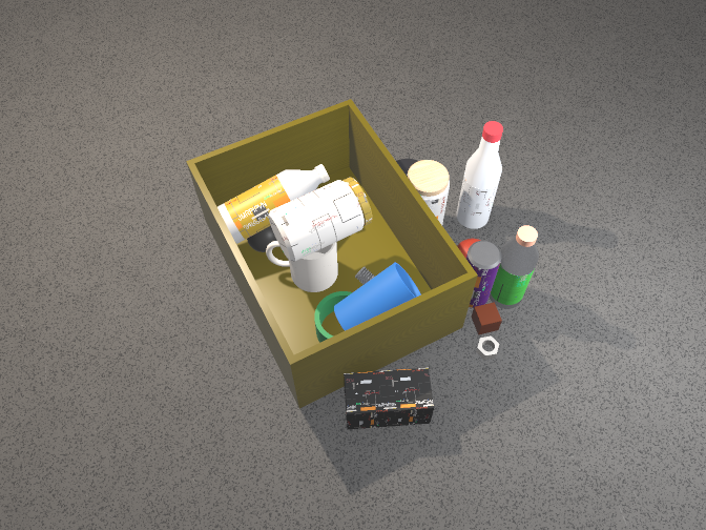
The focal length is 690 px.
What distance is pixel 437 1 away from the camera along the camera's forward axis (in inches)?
62.13

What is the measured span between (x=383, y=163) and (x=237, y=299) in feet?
1.10

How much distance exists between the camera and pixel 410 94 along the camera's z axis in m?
1.42

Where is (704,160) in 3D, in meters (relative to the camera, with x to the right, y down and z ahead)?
(0.685, -0.204, 1.325)

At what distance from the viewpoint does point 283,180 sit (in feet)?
3.69

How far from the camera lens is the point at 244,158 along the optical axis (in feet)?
3.79

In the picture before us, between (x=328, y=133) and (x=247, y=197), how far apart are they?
19.5 centimetres

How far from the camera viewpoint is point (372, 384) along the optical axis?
3.326 ft

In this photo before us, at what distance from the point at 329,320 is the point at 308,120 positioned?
0.34m

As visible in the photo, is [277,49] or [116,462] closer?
[116,462]

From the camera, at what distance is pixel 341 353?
979 millimetres

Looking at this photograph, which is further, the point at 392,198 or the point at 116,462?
the point at 392,198

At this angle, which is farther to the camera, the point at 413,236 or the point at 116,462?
the point at 413,236

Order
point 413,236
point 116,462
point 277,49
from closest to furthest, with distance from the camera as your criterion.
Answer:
point 116,462, point 413,236, point 277,49

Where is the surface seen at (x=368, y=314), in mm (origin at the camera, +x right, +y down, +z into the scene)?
(22, 73, 1005)

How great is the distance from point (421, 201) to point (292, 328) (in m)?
0.30

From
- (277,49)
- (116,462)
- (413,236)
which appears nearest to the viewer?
(116,462)

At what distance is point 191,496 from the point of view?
3.277 feet

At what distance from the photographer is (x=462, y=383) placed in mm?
1087

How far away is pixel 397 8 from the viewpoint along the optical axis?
1565 mm

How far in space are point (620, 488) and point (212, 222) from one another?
0.75 m

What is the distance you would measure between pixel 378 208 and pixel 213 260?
0.31m

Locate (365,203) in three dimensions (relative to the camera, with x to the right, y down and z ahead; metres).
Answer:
(0.018, -0.094, 1.045)
